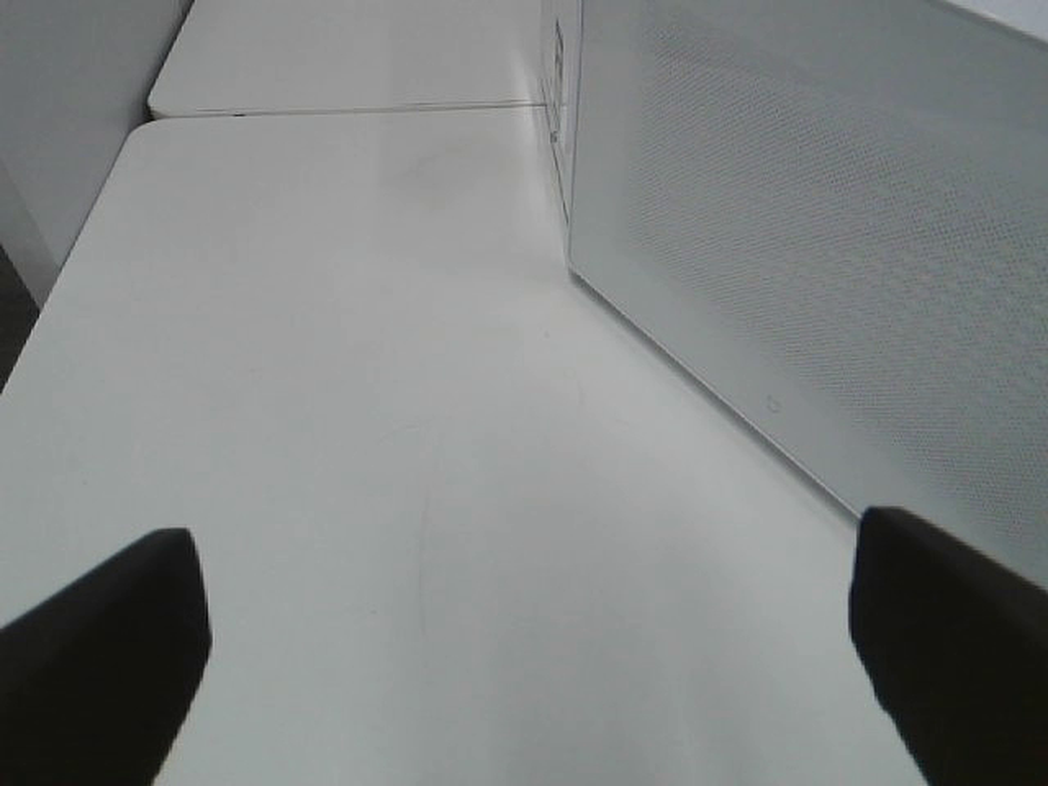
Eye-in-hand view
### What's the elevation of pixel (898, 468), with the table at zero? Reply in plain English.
Relative to the table, the height of pixel (898, 468) is 56 mm.

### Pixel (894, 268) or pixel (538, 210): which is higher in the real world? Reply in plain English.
The one that's higher is pixel (894, 268).

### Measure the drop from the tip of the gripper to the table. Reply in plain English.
To bring its tips level with the table, the hand must descend 260 mm.

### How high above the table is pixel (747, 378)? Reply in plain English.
Measured up from the table, pixel (747, 378) is at 36 mm.

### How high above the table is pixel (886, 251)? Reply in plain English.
Pixel (886, 251) is 154 mm above the table.

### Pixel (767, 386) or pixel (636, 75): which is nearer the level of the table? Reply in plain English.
The one that's lower is pixel (767, 386).

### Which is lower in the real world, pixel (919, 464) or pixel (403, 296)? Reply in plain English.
The one that's lower is pixel (403, 296).

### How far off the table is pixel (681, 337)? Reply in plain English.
Relative to the table, the height of pixel (681, 337) is 27 mm.

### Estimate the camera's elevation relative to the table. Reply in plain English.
The lens's height over the table is 369 mm.

